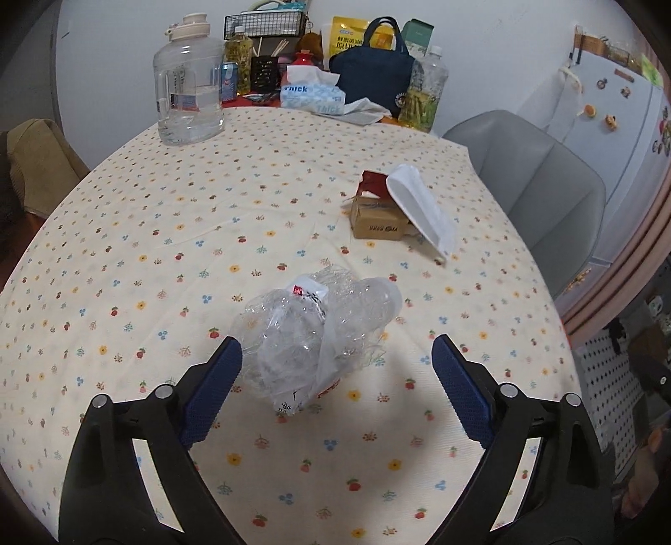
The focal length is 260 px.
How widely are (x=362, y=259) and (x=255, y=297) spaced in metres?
0.093

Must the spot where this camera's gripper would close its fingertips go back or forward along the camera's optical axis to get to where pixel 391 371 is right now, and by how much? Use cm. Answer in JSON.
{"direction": "forward", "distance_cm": 2.2}

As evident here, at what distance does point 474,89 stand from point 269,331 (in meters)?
1.147

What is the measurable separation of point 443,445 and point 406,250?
0.545 feet

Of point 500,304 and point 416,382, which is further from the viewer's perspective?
point 500,304

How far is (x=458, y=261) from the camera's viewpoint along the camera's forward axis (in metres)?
0.234

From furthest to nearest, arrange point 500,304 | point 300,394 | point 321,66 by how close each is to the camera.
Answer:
point 321,66, point 500,304, point 300,394

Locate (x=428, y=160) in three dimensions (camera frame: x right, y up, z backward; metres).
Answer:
(0.165, 0.191, -0.406)

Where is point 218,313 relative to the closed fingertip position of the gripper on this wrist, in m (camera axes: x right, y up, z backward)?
(-0.079, 0.004, -0.029)

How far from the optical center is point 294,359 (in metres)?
0.118

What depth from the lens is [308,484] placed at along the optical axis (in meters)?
0.100

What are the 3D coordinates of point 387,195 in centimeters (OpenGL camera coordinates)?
(4.8, 6.7, -22.5)

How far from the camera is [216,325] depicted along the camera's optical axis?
0.154 metres

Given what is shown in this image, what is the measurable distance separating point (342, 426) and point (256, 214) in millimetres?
192

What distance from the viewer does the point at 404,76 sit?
49.1cm

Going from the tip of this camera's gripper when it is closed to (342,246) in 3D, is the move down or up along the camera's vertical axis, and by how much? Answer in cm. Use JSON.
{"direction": "up", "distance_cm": 5.3}

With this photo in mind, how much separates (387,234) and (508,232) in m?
0.206

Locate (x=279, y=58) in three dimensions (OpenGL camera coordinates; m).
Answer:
(-0.176, 0.661, -0.597)

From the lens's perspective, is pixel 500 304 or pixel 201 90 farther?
pixel 201 90

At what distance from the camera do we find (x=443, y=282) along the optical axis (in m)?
0.212

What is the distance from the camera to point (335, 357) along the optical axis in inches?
4.42

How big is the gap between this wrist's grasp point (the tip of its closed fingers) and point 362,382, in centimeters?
4.1

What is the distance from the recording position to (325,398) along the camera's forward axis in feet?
0.444

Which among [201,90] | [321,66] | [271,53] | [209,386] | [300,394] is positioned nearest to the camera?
[209,386]

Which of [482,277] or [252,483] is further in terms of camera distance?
[482,277]

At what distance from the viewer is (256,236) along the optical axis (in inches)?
8.38

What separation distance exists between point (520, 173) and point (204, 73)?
701 mm
